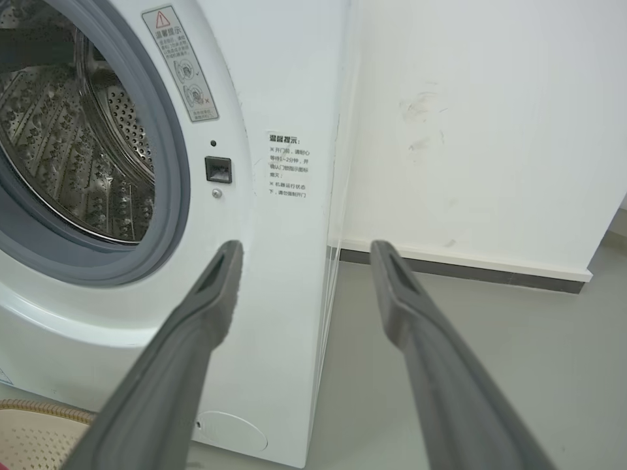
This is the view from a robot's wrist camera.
Is the point at 495,343 nearer the camera than the steel drum at pixel 74,150 is? (yes/no)
no
Is the point at 399,332 nearer the camera than the point at 27,383 is? (yes/no)
yes
Is the point at 546,426 nearer the camera than the point at 385,279 is? (yes/no)
no
How far is the point at 475,154 from where the picture was taken (cm)? Round it.
~78 cm
what depth is the point at 405,40 at
Answer in cm. Round it.
~69 cm
Not the pixel distance, the real one: how far is the point at 475,154 from the steel drum at pixel 74,150 (cm)? Round it.
~88 cm
